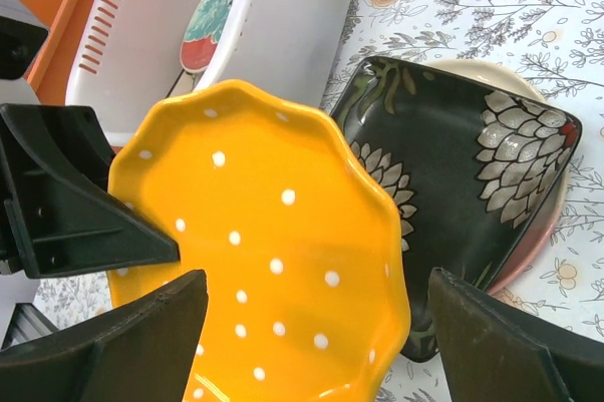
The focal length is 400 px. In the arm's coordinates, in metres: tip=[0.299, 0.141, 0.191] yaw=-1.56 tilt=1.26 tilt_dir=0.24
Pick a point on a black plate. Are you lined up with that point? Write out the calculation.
Black plate: at (469, 178)
Going straight down, the gripper lands at: (375, 293)
Gap right in the picture ≈ 0.023 m
Gap up in the picture ≈ 0.095 m
Picture right, in the arm's axes = (cos(yaw), sin(yaw)) = (cos(-1.56), sin(-1.56)) = (0.011, -1.000)
Picture up, in the arm's axes = (-sin(yaw), cos(yaw)) = (1.000, 0.011)
Move = gap right × picture right + gap up × picture up = 0.023 × (0.011, -1.000) + 0.095 × (1.000, 0.011) = (0.095, -0.022) m
New position = tip + move = (0.299, 0.141) + (0.095, -0.022) = (0.394, 0.119) m
Distance to move = √(0.095² + (-0.022)²) = 0.098 m
Lined up (within 0.02 m)? 0.098 ≥ 0.02, so no
